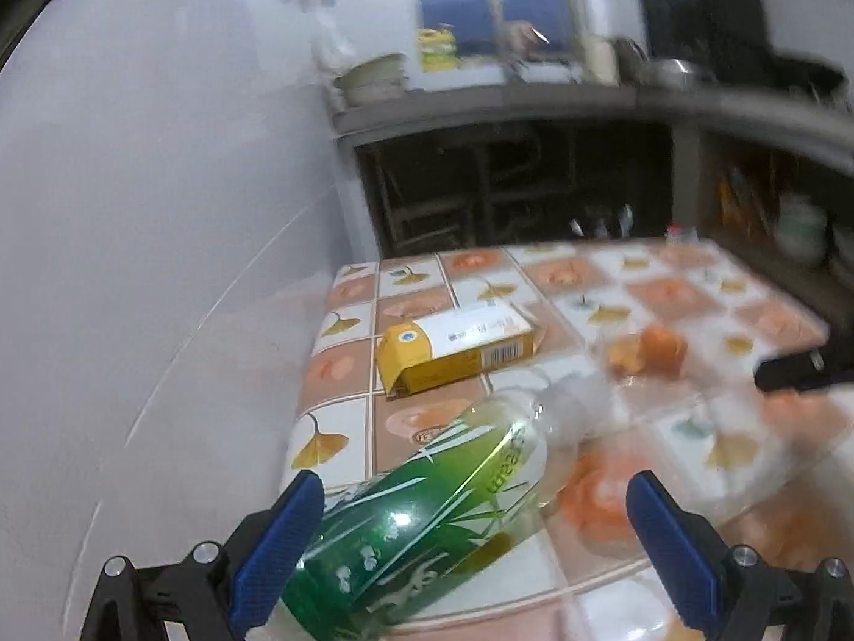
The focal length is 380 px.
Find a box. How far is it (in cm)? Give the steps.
Position in the image: (438, 349)
Edge pixels: (378, 367), (531, 322)
Apparent span = √((531 - 378)² + (367 - 322)²) = 159 px
Real span ≈ 13.9 cm
Depth = focal length · real span / apparent span = 380 · 13.9 / 159 = 33.2 cm
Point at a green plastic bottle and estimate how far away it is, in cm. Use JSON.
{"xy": [401, 542], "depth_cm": 14.1}
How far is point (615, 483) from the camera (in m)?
0.217
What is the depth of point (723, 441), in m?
0.223
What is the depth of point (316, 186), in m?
0.599
